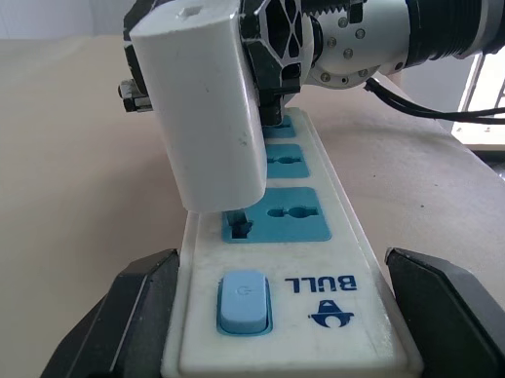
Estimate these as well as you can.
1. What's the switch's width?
13 mm.
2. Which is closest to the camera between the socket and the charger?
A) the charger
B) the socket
A)
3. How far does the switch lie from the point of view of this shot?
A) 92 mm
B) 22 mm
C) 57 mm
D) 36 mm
A)
